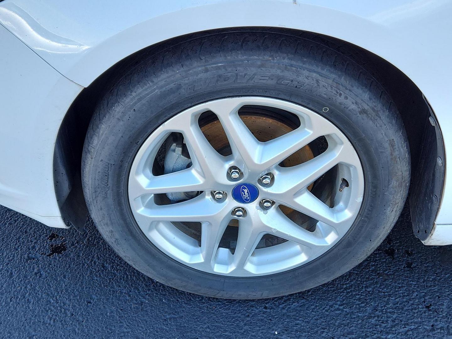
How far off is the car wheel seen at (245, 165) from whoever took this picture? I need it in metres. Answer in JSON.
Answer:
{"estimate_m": 1.136}
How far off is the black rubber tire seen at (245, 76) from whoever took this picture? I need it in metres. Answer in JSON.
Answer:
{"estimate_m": 1.041}
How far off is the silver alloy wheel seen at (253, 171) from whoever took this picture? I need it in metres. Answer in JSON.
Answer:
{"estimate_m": 1.136}
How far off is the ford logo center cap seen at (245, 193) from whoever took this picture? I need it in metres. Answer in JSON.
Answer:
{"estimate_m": 1.167}
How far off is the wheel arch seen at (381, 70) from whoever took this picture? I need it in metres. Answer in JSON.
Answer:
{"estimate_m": 1.140}
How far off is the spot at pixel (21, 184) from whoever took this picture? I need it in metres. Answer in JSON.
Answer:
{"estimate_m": 1.158}
